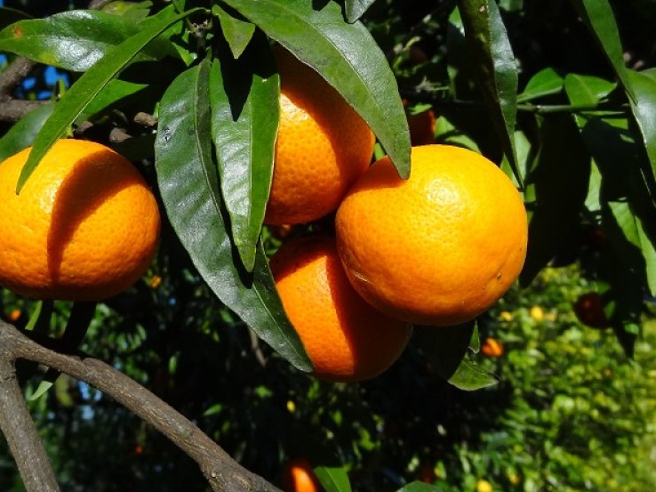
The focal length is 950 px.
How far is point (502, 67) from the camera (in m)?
0.330
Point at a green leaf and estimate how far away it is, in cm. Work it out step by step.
Position in the image: (209, 215)
Edge pixels: (166, 90), (302, 370)
Apparent size = √((302 − 166)² + (370 − 90)²) = 311 px
Real size ≈ 10.4 cm
Depth = focal length × real size / apparent size = 950 × 10.4 / 311 = 31.8 cm
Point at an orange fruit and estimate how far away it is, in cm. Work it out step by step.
Position in the image: (433, 235)
Edge pixels: (339, 253), (525, 219)
Apparent size = √((525 − 339)² + (253 − 219)²) = 189 px
Real size ≈ 6.5 cm
Depth = focal length × real size / apparent size = 950 × 6.5 / 189 = 32.7 cm
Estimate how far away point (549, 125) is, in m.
0.437
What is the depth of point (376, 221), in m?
0.326
